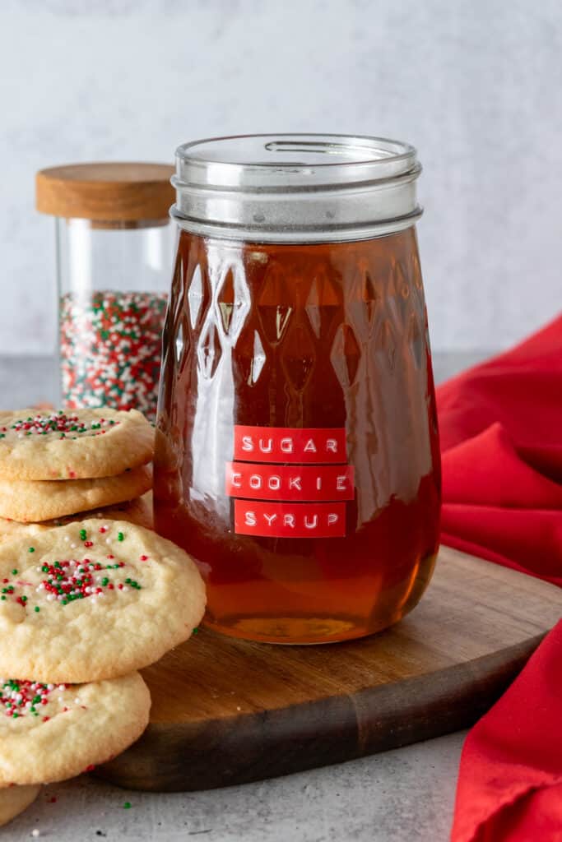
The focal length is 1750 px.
1. how far away is the wooden lid on sprinkle jar at pixel column 106, row 193 from the glass jar at pixel column 297, row 387
(Unit: centimetres) A rough figure will do. Spell it out.
Twenty-four centimetres.
2. i need the depth for the glass sprinkle jar at pixel column 109, row 279
(Unit: centimetres) A rough figure will do. Spell it out.
Sixty-eight centimetres.
3. What's the camera depth reading for the wooden lid on sprinkle jar at pixel column 106, row 193 in centimetres? A rough figure will do. Spell it out.
Sixty-four centimetres.
4. How far is the red label at pixel column 290, row 483 away from the glass sprinkle jar at pixel column 109, row 279 in centimetres? A rough figure will do. Spell it out.
Twenty-seven centimetres.
5. Give the 3D distance separating the spot at pixel column 229, row 280 and the spot at pixel column 83, row 316. (Unit: centimetres) A rough figure will do. Spell it out.
Twenty-five centimetres.
